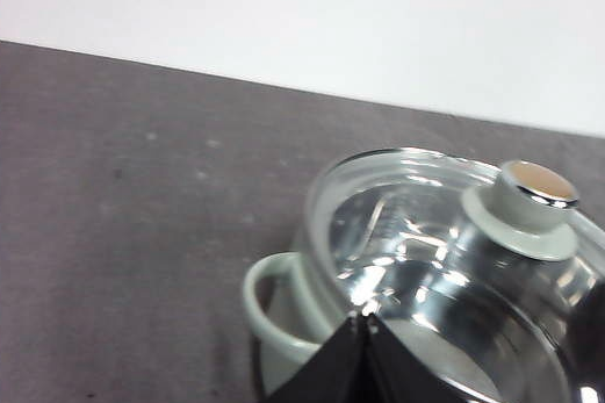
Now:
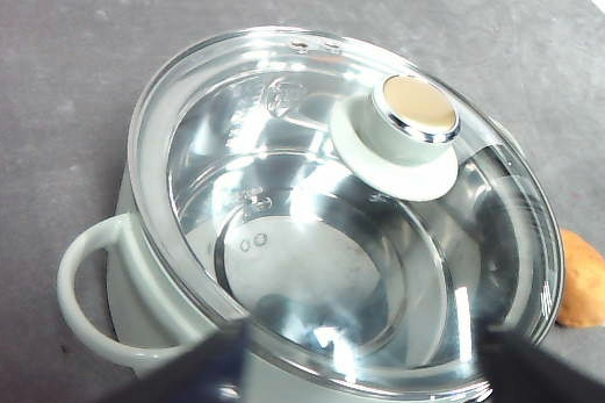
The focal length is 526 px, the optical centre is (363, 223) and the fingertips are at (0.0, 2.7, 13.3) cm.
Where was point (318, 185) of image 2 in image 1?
[442, 290]
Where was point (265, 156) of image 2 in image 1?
[402, 259]
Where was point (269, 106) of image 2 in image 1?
[410, 213]
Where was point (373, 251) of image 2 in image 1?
[485, 360]
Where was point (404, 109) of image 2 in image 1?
[529, 182]
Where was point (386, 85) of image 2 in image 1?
[513, 166]
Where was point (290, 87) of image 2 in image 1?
[428, 199]
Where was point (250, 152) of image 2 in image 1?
[391, 253]
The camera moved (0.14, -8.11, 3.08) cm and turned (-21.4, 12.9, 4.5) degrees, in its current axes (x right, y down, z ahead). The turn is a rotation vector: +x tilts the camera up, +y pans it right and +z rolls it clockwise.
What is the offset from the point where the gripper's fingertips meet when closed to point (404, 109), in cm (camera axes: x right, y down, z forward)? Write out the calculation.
Match in image 1: (529, 182)
Lens distortion: small
With the camera's turn undone = (529, 182) rotated by (21.4, -12.9, -4.5) degrees = (403, -35)
Shift in y = -35 − 109 = -144 px
Pixels from centre = -35 − 223 = -258 px
Depth = (focal length × move down − pixels from centre × move ahead) ÷ shift = (526 × (-8.11) − (-258) × 3.08) ÷ (-144) = (-4265.86 − (-794.64)) ÷ (-144) = -3471.22 ÷ (-144) = 24.1 cm
Right of the camera = (x − centre x) × depth ÷ focal length = (404 − 363) × 24.1 ÷ 526 = 1.9 cm
Down from the camera = (y − centre y) × depth ÷ focal length = (109 − 223) × 24.1 ÷ 526 = -5.2 cm
Offset = (right, down, depth) − fingertips = (1.9, -5.2, 24.1) − (0.0, 2.7, 13.3) = (1.9, -7.9, 10.8) cm
Between the fingers? no
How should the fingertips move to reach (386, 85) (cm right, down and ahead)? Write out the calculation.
Match in image 1: (513, 166)
Lens distortion: small
With the camera's turn undone = (513, 166) rotated by (21.4, -12.9, -4.5) degrees = (386, -54)
Shift in y = -54 − 85 = -139 px
Pixels from centre = -54 − 223 = -277 px
Depth = (focal length × move down − pixels from centre × move ahead) ÷ shift = (526 × (-8.11) − (-277) × 3.08) ÷ (-139) = (-4265.86 − (-853.16)) ÷ (-139) = -3412.7 ÷ (-139) = 24.6 cm
Right of the camera = (x − centre x) × depth ÷ focal length = (386 − 363) × 24.6 ÷ 526 = 1.1 cm
Down from the camera = (y − centre y) × depth ÷ focal length = (85 − 223) × 24.6 ÷ 526 = -6.5 cm
Offset = (right, down, depth) − fingertips = (1.1, -6.5, 24.6) − (0.0, 2.7, 13.3) = (1.1, -9.2, 11.3) cm
Between the fingers? no
